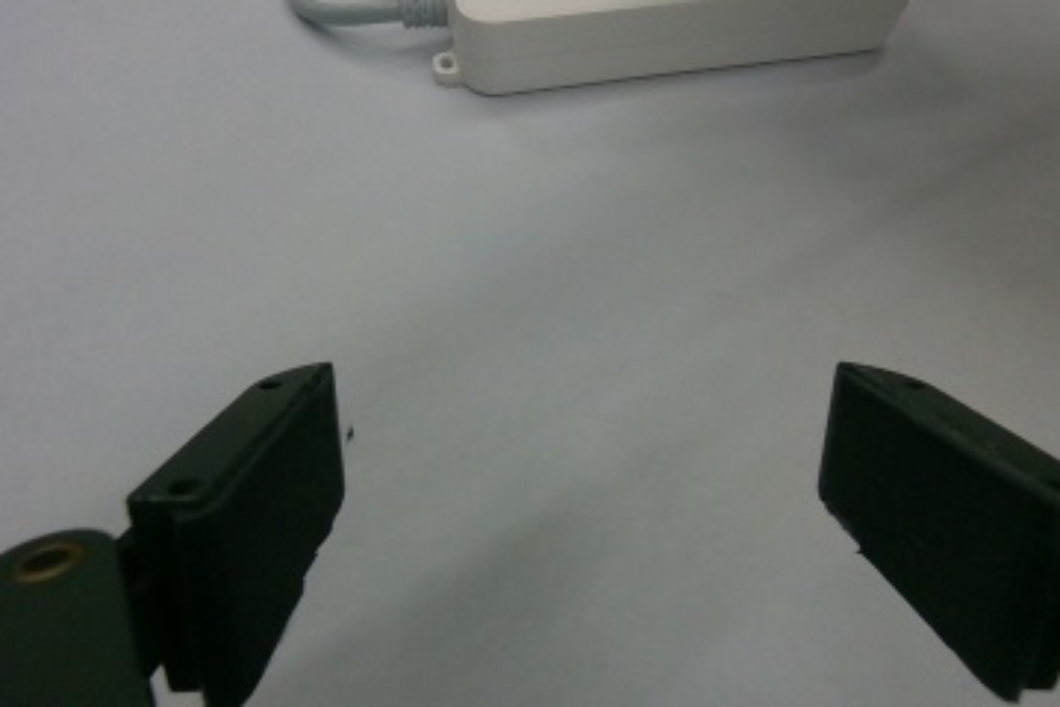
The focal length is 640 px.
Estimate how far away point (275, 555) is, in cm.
7.5
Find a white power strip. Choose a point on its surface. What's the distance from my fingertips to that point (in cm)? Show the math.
Where the fingertips would meet: pixel (587, 396), depth ~ 11.4 cm
White power strip: pixel (534, 45), depth ~ 21.2 cm
Ahead = object depth - fingertip depth = 21.2 - 11.4 = 9.8 cm
Right of the fingertips ~ -0.9 cm
Down from the fingertips ~ -11.0 cm
Distance = sqrt(ahead**2 + right**2 + down**2) = sqrt(9.8**2 + (-0.9)**2 + (-11.0)**2) = 14.8 cm
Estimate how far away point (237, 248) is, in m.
0.189
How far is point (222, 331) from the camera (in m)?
0.173
